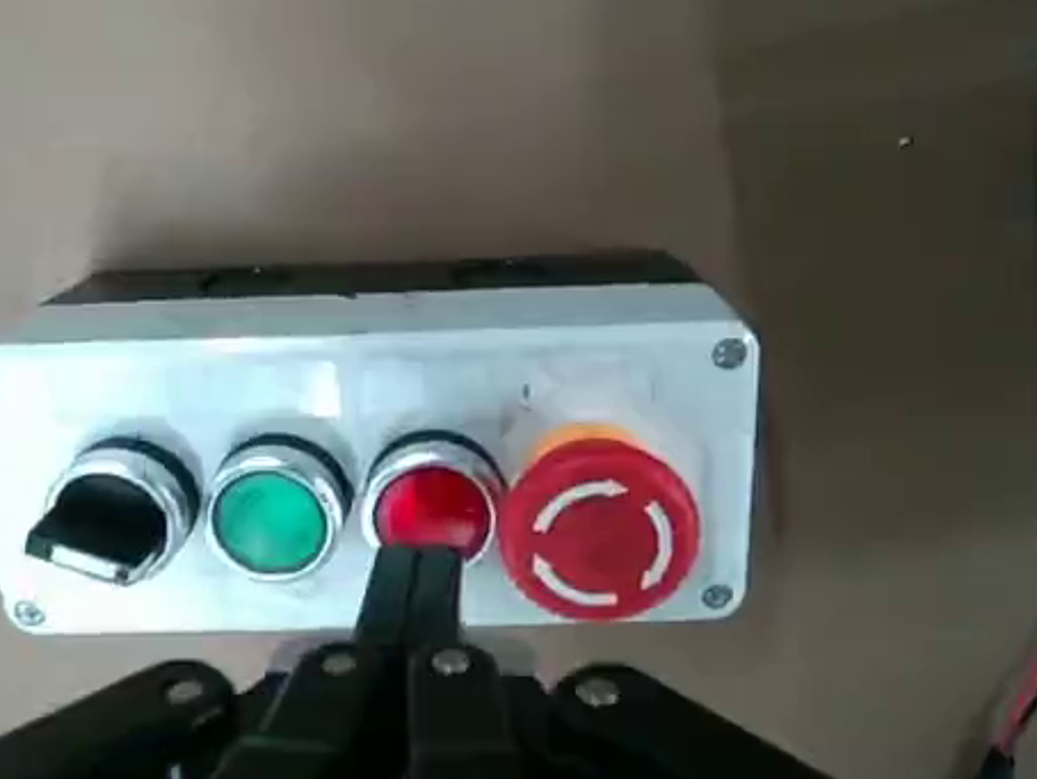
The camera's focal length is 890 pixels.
[INFO] the green button at (270,526) width, estimated (millimetres): 23
[INFO] width of the emergency-stop button at (599,519) in scene (millimetres): 38
[INFO] est. distance the control box at (204,442) to the emergency-stop button at (599,519) (millimetres): 84
